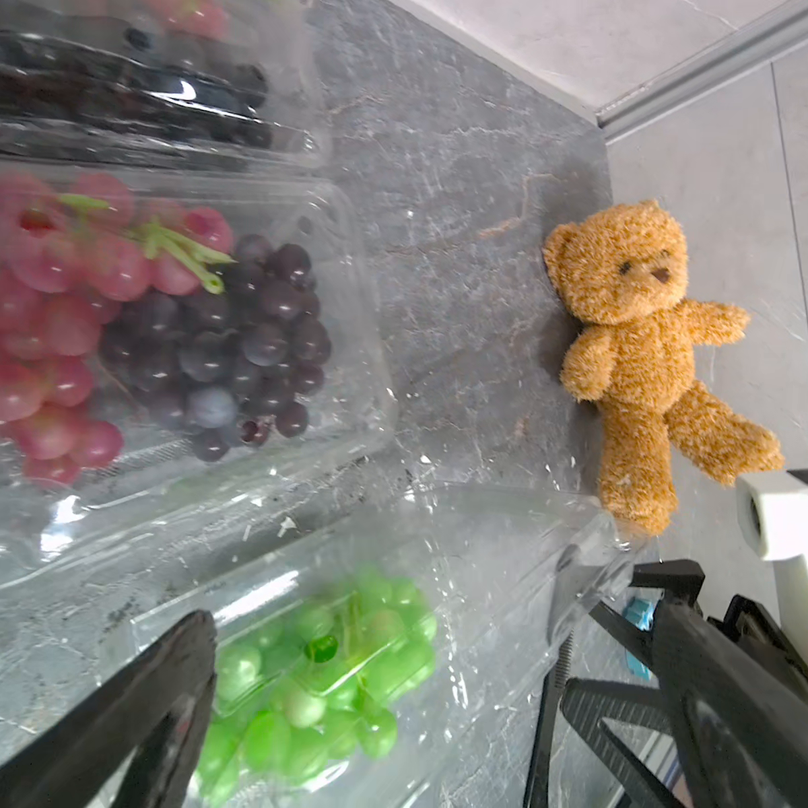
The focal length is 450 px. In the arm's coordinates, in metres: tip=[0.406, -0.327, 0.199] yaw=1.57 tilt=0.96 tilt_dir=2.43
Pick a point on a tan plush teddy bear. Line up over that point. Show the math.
Tan plush teddy bear: at (618, 259)
Going straight down, the gripper lands at: (189, 552)
Error right in the picture ≈ 0.324 m
Error up in the picture ≈ 0.225 m
Picture right, in the arm's axes = (cos(yaw), sin(yaw)) = (cos(1.57), sin(1.57)) = (0.001, 1.000)
Picture up, in the arm's axes = (-sin(yaw), cos(yaw)) = (-1.000, 0.001)
Move = error right * picture right + error up * picture up = 0.324 * (0.001, 1.000) + 0.225 * (-1.000, 0.001) = (-0.225, 0.324) m
Target = tip + move = (0.406, -0.327) + (-0.225, 0.324) = (0.181, -0.003) m
Length of the move = sqrt((-0.225)^2 + 0.324^2) = 0.394 m
Lined up before the move (within 0.02 m)? 0.394 >= 0.02, so no
